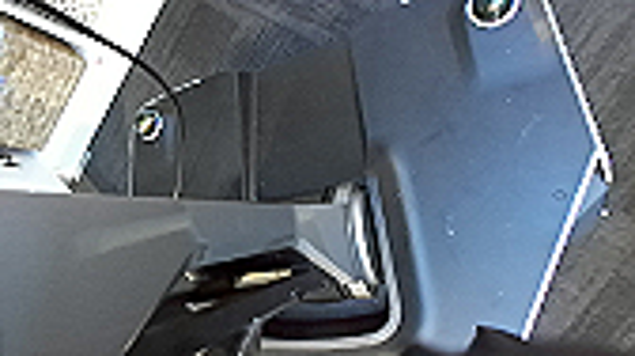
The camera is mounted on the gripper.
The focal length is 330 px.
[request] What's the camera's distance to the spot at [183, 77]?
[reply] 35.7 inches
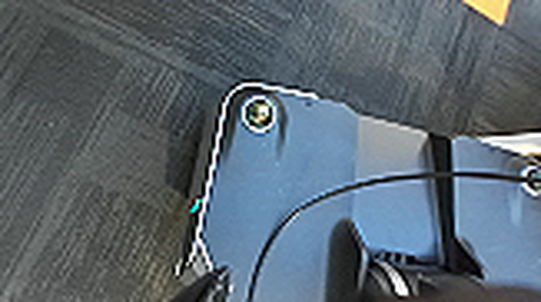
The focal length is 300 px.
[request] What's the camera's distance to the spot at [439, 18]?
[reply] 36.0 inches
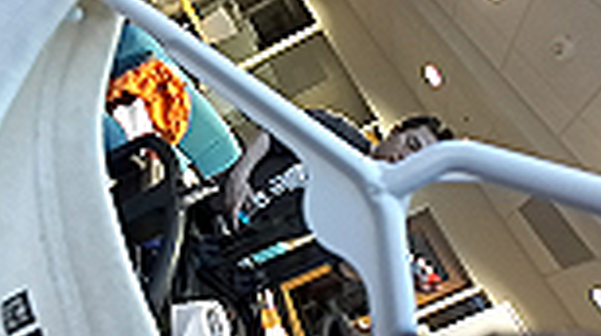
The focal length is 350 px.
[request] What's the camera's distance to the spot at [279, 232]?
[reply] 41.8 inches
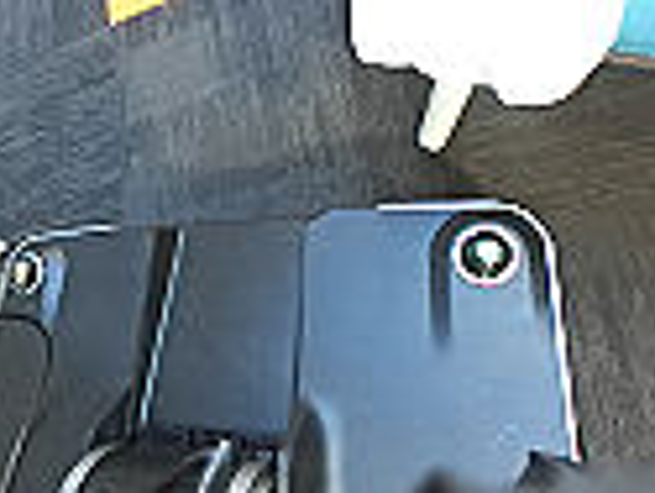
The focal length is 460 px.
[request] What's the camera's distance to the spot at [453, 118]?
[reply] 25.5 inches
